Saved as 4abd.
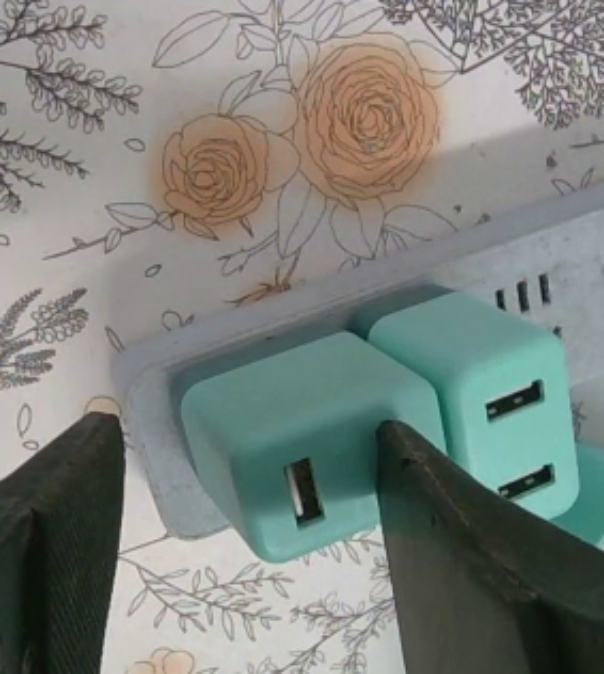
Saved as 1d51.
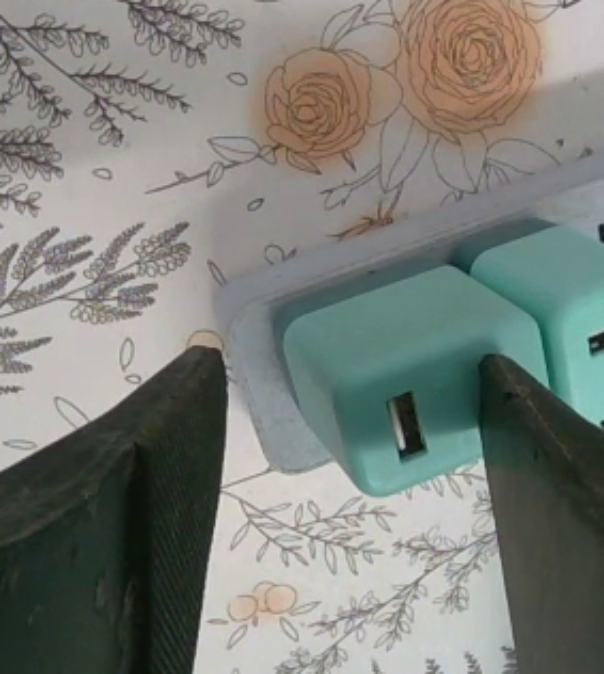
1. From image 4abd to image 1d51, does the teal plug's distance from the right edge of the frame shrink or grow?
shrink
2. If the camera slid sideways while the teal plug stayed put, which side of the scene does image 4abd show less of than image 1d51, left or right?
left
